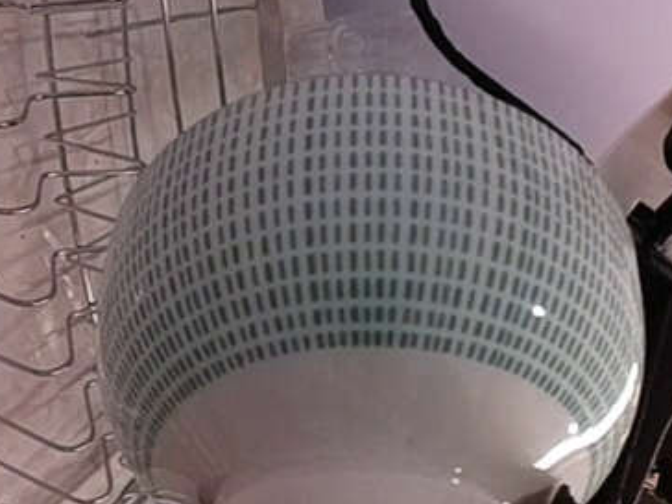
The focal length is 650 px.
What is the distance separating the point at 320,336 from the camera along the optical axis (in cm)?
8.9

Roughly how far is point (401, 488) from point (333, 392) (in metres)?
0.016

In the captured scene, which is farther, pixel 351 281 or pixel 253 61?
pixel 253 61

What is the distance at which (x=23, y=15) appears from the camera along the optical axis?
0.965ft

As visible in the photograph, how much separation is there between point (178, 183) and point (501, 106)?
5.4 cm

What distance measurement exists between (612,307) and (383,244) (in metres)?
0.042

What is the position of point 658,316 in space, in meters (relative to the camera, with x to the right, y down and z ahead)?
(0.089, 0.019, 0.166)

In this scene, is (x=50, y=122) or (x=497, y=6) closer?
(x=50, y=122)

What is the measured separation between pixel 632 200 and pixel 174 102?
330mm

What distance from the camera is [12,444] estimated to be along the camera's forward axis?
0.983ft

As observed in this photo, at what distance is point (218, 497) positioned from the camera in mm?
92

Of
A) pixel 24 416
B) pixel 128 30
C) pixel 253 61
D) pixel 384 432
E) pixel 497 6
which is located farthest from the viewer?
pixel 497 6

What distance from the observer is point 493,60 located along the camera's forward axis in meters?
0.685

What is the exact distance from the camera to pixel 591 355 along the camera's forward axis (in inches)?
3.81

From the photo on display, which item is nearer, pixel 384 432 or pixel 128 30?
pixel 384 432

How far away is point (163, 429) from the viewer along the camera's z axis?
9.8 centimetres

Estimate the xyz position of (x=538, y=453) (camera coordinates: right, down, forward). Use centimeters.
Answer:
(3.0, 3.1, 9.2)

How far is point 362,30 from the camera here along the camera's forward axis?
2.320 ft

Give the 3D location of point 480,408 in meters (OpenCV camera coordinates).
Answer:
(0.020, 0.022, 0.088)

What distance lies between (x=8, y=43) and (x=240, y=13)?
24.7 centimetres

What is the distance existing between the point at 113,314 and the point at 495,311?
61 mm

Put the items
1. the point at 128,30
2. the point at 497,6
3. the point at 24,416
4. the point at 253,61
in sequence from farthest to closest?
the point at 497,6 → the point at 253,61 → the point at 128,30 → the point at 24,416

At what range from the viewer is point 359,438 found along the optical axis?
0.086 m
